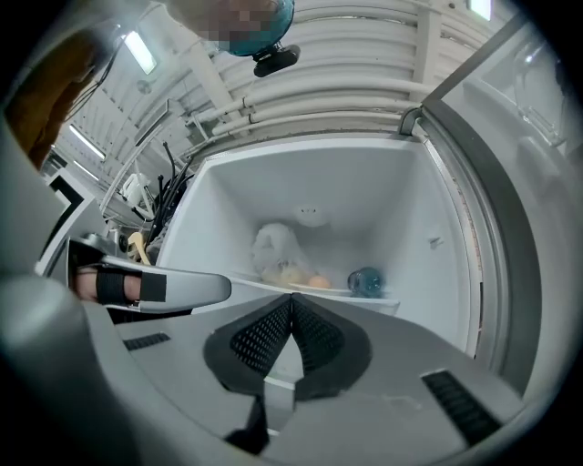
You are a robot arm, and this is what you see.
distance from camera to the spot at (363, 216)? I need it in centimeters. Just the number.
33.6
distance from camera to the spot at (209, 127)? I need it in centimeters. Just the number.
113.8
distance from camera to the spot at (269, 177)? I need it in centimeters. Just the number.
27.4
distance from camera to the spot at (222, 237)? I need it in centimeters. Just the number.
33.3
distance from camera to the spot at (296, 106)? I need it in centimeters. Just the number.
86.6
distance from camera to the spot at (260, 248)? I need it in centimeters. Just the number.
41.2
